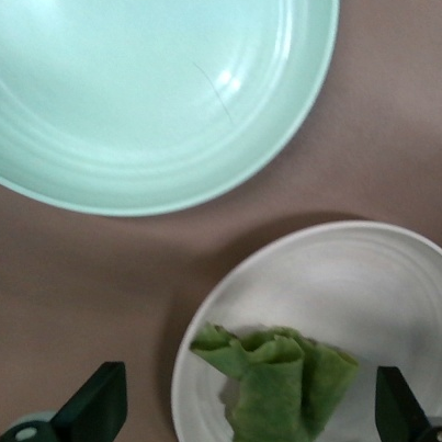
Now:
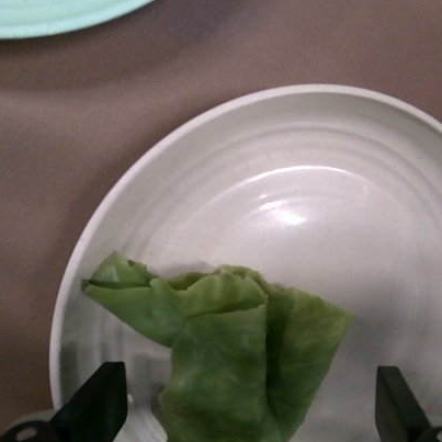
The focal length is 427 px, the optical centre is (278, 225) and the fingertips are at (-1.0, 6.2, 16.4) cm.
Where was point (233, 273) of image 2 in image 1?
[281, 336]
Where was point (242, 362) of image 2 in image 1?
[286, 394]
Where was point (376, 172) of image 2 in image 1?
[384, 262]
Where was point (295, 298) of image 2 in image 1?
[322, 352]
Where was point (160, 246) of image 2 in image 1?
[235, 315]
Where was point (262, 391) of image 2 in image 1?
[297, 412]
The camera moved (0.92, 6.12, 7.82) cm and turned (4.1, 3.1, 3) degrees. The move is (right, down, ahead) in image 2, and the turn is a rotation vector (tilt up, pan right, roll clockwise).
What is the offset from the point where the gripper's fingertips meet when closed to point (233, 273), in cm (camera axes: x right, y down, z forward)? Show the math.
Match in image 1: (281, 336)
Lens distortion: small
Corrected for the turn = (281, 336) rotated by (-4.1, -3.1, -3) degrees = (264, 370)
Disparity in y = 370 - 273 = 97 px
Pixels from centre = 370 - 225 = 145 px
Depth = (focal length · move down - pixels from centre · move ahead) / disparity = (427 · 6.12 - 145 · 7.82) / 97 = (2613.24 - 1133.9) / 97 = 1479.34 / 97 = 15.3 cm
Right of the camera = (x - centre x) · depth / focal length = (233 - 278) · 15.3 / 427 = -1.6 cm
Down from the camera = (y - centre y) · depth / focal length = (273 - 225) · 15.3 / 427 = 1.7 cm
Offset = (right, down, depth) - fingertips = (-1.6, 1.7, 15.3) - (-1.0, 6.2, 16.4) = (-0.6, -4.5, -1.1) cm
If I closed now, would that point be between the fingertips? no
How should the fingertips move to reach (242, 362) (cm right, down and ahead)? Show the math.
Match in image 1: (286, 394)
Lens distortion: small
Corrected for the turn = (286, 394) rotated by (-4.1, -3.1, -3) degrees = (273, 430)
Disparity in y = 430 - 362 = 68 px
Pixels from centre = 430 - 225 = 205 px
Depth = (focal length · move down - pixels from centre · move ahead) / disparity = (427 · 6.12 - 205 · 7.82) / 68 = (2613.24 - 1603.1) / 68 = 1010.14 / 68 = 14.9 cm
Right of the camera = (x - centre x) · depth / focal length = (242 - 278) · 14.9 / 427 = -1.3 cm
Down from the camera = (y - centre y) · depth / focal length = (362 - 225) · 14.9 / 427 = 4.8 cm
Offset = (right, down, depth) - fingertips = (-1.3, 4.8, 14.9) - (-1.0, 6.2, 16.4) = (-0.3, -1.4, -1.5) cm
If I closed now, would that point be between the fingertips? maybe
